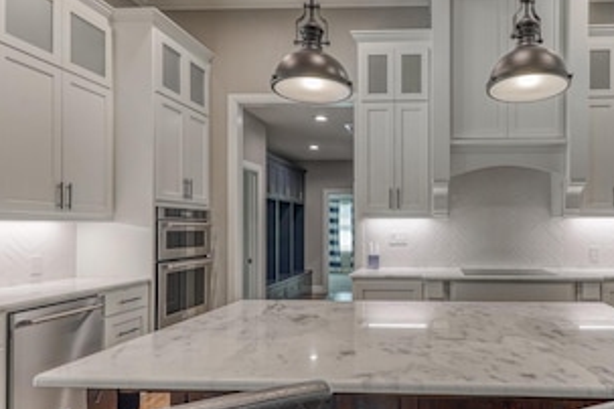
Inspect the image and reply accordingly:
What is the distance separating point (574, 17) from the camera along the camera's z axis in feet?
11.7

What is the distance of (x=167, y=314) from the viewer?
4126 mm

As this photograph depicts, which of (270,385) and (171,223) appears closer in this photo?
(270,385)

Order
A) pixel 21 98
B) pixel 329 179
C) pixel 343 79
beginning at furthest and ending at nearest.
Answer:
pixel 329 179
pixel 21 98
pixel 343 79

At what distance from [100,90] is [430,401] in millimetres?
3265

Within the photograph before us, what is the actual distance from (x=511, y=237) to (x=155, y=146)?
296 cm

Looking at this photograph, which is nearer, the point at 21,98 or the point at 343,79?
the point at 343,79

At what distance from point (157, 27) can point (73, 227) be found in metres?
1.60

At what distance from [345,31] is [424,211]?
5.82 feet

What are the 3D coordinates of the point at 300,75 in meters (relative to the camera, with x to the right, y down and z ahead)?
(0.00, -0.53, 2.17)

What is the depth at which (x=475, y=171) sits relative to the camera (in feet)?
13.4

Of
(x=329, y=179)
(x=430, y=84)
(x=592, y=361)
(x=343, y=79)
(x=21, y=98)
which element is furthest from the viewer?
(x=329, y=179)

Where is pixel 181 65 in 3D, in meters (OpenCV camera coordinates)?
(-0.94, -1.11, 4.47)

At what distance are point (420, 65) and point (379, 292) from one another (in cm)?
186

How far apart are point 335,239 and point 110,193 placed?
6.47 meters

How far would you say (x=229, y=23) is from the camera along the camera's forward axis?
4.91 m

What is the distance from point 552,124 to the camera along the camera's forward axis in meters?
3.69

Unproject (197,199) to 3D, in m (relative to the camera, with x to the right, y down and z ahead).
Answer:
(-0.85, -0.04, 4.64)

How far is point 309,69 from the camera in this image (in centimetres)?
215

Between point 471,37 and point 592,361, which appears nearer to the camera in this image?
point 592,361

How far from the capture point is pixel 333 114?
19.3ft

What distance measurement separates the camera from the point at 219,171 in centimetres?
492

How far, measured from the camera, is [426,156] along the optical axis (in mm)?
4060
